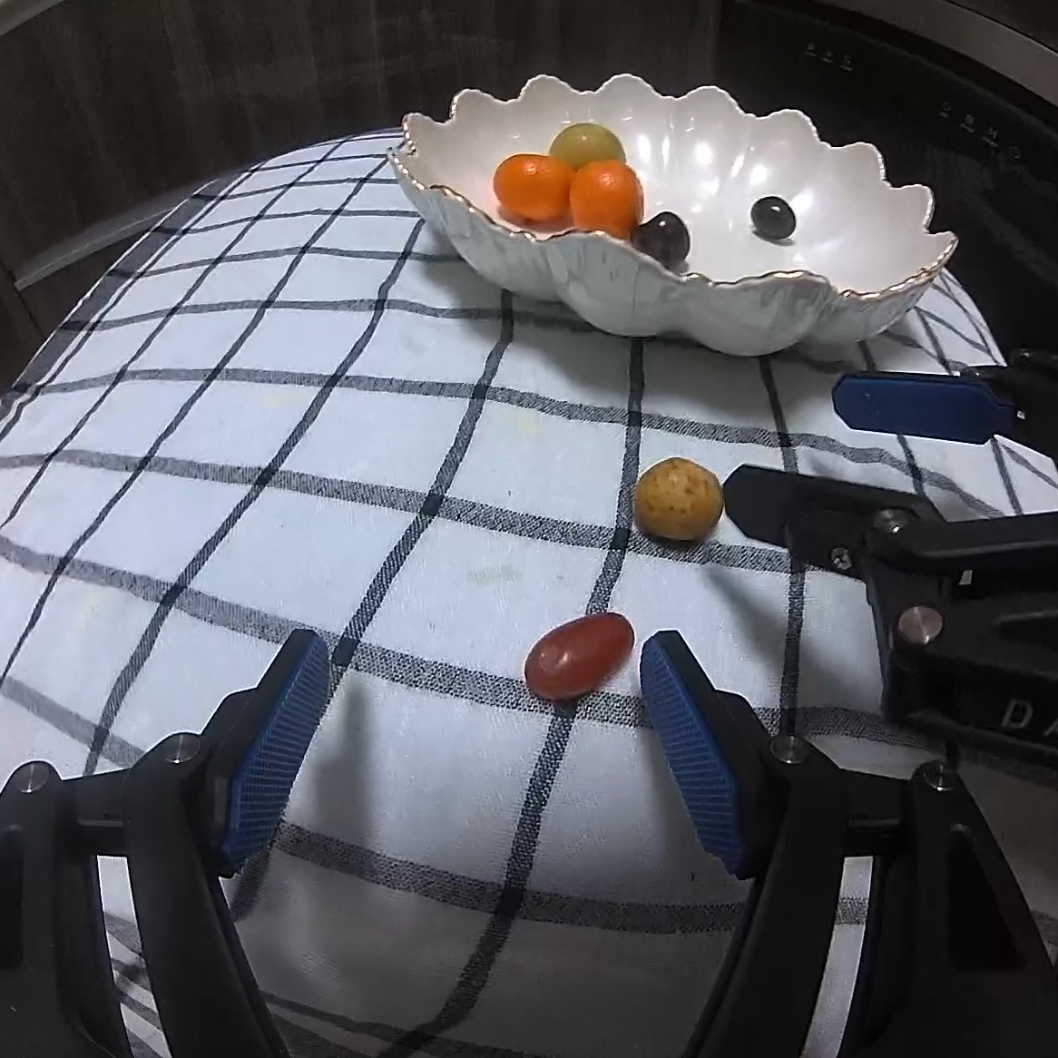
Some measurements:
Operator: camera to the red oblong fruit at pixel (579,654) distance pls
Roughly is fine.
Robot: approximately 13 cm
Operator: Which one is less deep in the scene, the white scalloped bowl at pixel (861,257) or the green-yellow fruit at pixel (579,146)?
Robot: the white scalloped bowl
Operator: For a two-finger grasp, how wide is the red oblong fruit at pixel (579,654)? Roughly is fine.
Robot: approximately 2 cm
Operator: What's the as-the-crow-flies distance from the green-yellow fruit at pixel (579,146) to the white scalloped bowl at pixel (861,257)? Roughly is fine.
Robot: approximately 17 cm
